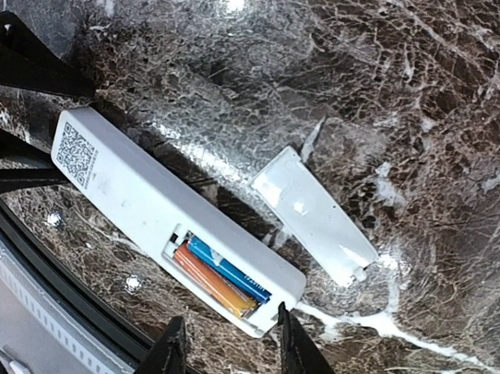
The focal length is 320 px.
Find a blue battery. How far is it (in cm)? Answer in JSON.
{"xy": [208, 256], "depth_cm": 13.2}
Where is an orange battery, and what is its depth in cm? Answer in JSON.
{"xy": [233, 299], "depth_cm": 12.8}
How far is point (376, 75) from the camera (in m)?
0.11
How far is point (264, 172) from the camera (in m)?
0.13
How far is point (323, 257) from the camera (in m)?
0.13
